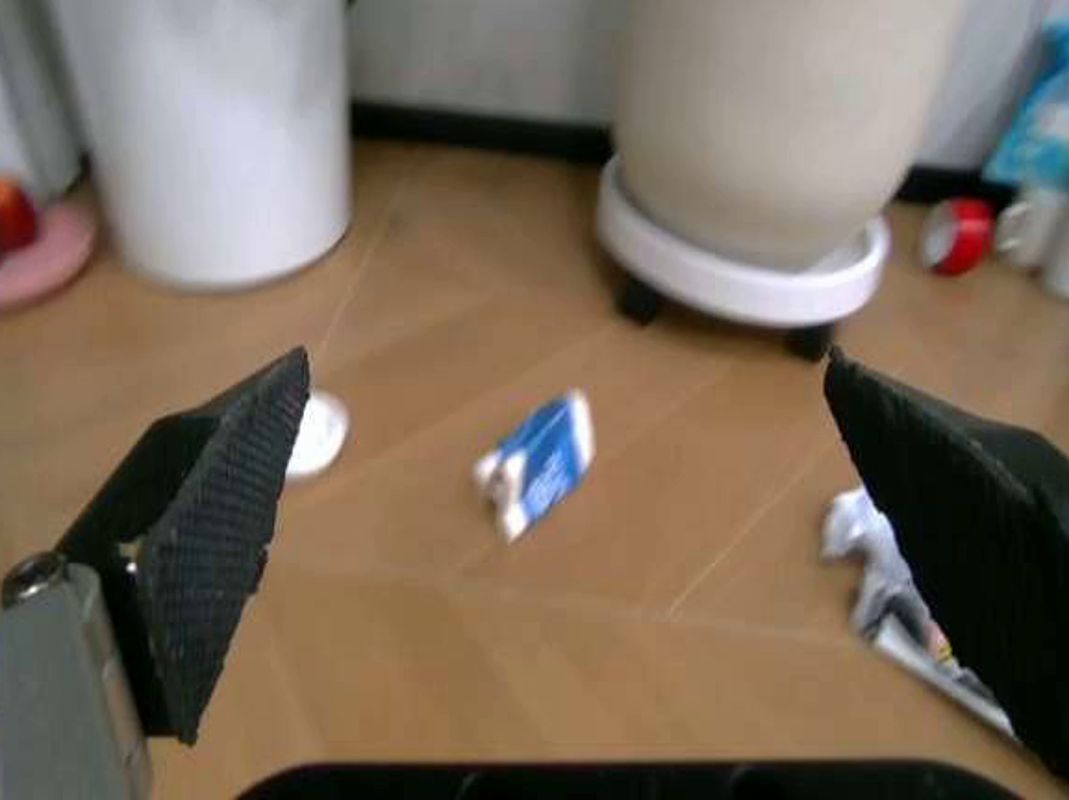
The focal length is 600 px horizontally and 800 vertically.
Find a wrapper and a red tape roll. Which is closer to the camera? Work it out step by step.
Wrapper: at (534, 456), depth ≈ 57.3 cm
Red tape roll: at (962, 236), depth ≈ 92.4 cm
Depths: 57.3 < 92.4
Answer: wrapper
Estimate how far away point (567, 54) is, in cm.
114.7
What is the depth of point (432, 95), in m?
1.209
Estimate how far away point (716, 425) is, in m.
0.692
